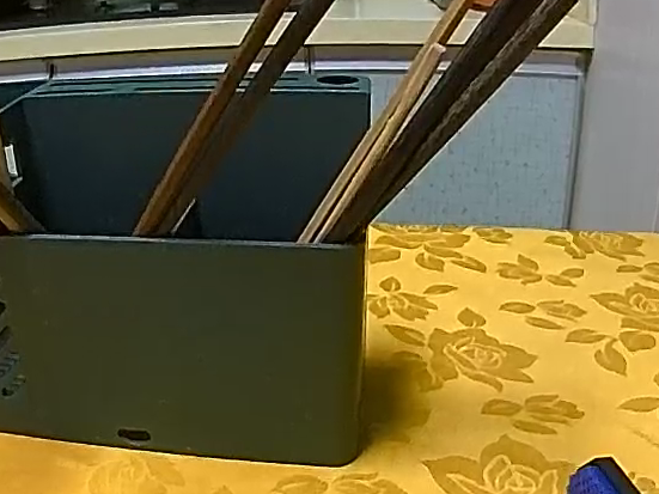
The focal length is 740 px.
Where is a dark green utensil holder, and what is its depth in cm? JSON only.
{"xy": [217, 340], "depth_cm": 31.0}
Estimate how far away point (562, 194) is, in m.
1.024
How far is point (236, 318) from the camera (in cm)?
30.3
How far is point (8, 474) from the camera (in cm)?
33.4
